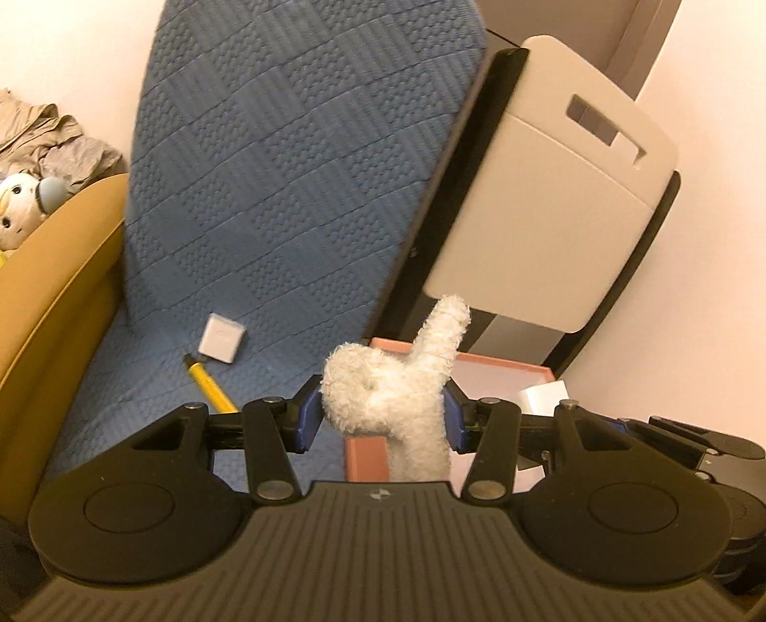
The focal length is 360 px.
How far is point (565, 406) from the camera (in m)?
0.092
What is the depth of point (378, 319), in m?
0.480
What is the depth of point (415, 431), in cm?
12.7
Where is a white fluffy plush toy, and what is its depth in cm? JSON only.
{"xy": [373, 392], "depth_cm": 13.4}
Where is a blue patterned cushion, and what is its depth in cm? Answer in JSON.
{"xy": [293, 126], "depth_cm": 33.8}
